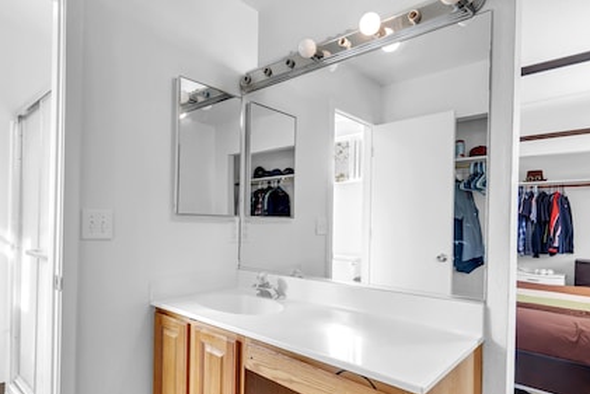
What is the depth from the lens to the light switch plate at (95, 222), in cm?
148.7
